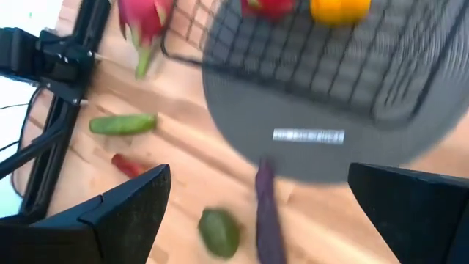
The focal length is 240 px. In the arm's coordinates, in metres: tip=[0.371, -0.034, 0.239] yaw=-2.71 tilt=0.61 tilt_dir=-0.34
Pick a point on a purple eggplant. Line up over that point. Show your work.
Purple eggplant: pixel (270, 221)
Spot straight below the gripper: (326, 154)
Error right in the image ≈ -0.071 m
Error up in the image ≈ -0.093 m
Image right, in the arm's axes = (cos(yaw), sin(yaw)) = (cos(-2.71), sin(-2.71)) = (-0.908, -0.418)
Image up, in the arm's axes = (-sin(yaw), cos(yaw)) = (0.418, -0.908)
Move = error right · image right + error up · image up = -0.071 · (-0.908, -0.418) + (-0.093) · (0.418, -0.908) = (0.026, 0.114) m
New position = tip + move = (0.371, -0.034) + (0.026, 0.114) = (0.397, 0.080) m
Length of the move = √(0.026² + 0.114²) = 0.117 m
Lined up already (within 0.02 m)? 0.117 ≥ 0.02, so no
